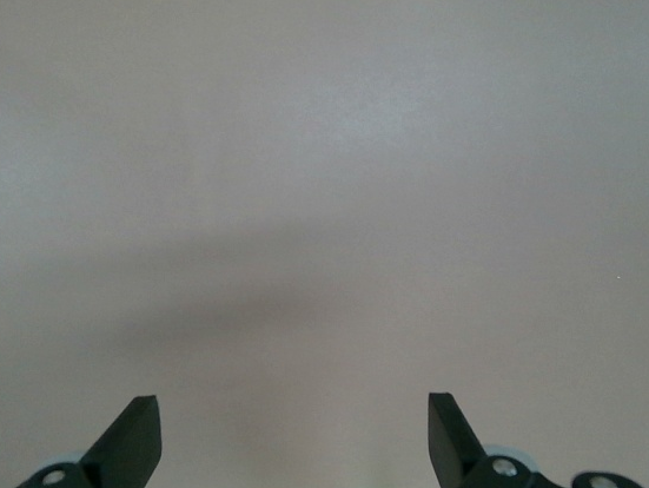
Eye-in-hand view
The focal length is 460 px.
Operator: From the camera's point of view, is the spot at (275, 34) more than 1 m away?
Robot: No
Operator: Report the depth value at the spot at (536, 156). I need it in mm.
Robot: 607 mm
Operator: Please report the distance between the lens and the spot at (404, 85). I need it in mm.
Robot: 589 mm
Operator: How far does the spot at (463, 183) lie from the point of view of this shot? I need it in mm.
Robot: 613 mm
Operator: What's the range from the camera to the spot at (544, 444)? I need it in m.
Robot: 0.686 m
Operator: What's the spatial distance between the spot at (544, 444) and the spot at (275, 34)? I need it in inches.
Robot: 27.7 in
